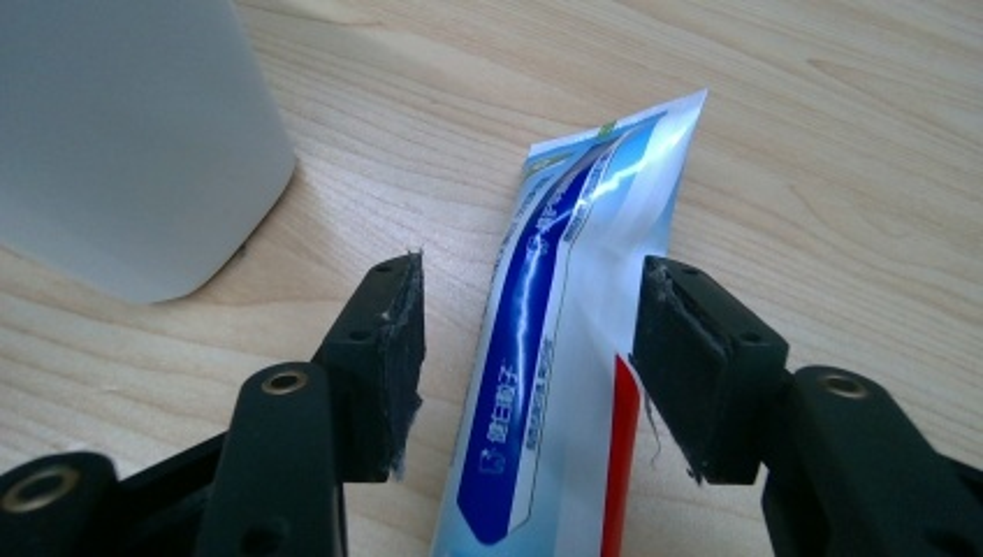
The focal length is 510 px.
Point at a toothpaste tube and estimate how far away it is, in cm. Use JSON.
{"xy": [541, 467], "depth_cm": 9.7}
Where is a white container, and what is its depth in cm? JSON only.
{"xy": [149, 154], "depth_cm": 10.4}
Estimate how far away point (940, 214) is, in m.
0.169
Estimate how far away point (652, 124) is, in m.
0.130
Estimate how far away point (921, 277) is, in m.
0.159
